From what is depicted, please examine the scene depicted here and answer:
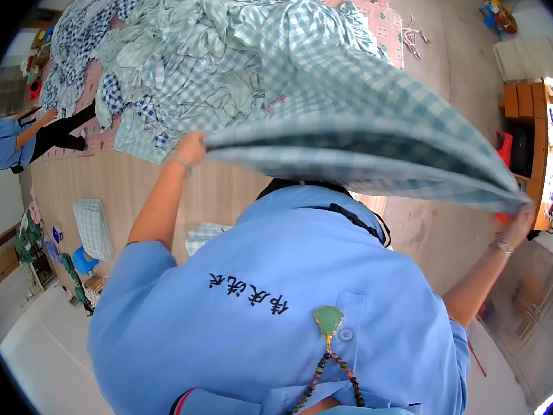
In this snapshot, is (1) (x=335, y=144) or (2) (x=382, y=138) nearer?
(2) (x=382, y=138)

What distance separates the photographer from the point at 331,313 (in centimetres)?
15.9

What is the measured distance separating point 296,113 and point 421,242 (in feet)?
5.250

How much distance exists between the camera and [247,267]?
171 mm

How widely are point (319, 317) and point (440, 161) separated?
0.437m

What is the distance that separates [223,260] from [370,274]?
0.142m

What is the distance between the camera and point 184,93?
107.7cm

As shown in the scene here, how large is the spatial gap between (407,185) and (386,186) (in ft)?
0.313

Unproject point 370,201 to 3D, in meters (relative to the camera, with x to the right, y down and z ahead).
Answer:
(0.606, -0.041, 1.279)

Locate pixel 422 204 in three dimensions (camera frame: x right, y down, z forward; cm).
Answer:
(124.4, -2.8, 149.9)

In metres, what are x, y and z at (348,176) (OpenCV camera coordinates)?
(0.189, -0.083, 0.531)

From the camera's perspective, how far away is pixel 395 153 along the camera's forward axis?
0.464 metres

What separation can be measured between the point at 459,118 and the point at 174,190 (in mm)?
673

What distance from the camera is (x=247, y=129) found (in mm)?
412

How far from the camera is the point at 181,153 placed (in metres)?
0.414

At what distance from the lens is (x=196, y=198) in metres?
1.415

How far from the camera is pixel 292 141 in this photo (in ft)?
1.893

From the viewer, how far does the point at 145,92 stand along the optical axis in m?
1.049

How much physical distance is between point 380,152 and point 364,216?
226 mm
